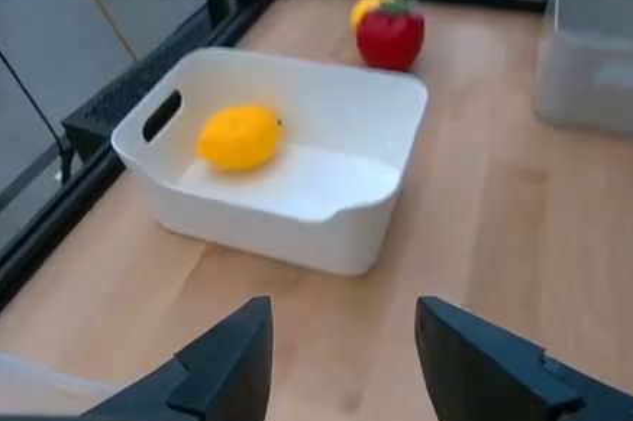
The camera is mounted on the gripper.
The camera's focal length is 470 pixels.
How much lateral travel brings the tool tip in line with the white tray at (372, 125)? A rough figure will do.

right 5 centimeters

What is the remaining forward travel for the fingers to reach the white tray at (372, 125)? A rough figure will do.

about 29 centimeters

